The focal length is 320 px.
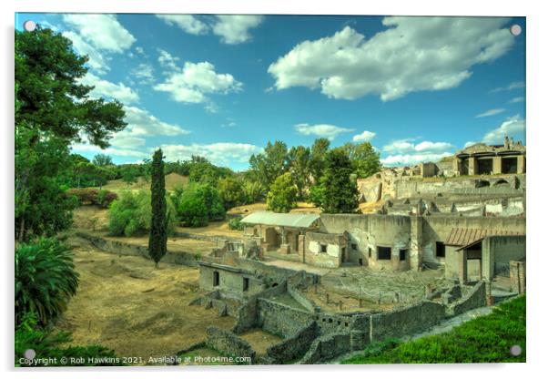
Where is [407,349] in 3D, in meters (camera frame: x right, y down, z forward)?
(2.99, 3.58, 7.11)

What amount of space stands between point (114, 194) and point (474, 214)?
32.5 metres

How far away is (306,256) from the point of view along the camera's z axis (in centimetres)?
1945

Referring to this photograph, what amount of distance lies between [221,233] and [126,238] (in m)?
9.96

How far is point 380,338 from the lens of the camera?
29.0ft

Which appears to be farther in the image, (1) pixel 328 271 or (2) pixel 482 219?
(1) pixel 328 271

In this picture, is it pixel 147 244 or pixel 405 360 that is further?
pixel 147 244

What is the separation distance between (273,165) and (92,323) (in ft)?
97.0

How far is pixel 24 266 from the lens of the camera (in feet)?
23.6

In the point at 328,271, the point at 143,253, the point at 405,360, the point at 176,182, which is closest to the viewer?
the point at 405,360

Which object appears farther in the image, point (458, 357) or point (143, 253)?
point (143, 253)

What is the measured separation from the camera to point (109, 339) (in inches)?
416

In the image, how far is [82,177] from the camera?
788 inches

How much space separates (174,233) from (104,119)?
83.0 feet

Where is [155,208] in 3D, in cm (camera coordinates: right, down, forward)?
(-769, 121, 2053)

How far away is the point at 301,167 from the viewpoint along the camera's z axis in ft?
127

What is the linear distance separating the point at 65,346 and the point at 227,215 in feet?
116

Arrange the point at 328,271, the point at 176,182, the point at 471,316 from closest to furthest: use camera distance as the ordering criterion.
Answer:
the point at 471,316, the point at 328,271, the point at 176,182

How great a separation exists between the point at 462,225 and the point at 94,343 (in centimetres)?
1572

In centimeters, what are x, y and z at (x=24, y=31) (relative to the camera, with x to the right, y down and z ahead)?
(-596, -377, 756)

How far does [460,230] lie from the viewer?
48.0ft

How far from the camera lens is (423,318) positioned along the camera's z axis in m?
9.46

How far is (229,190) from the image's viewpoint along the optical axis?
44.9m
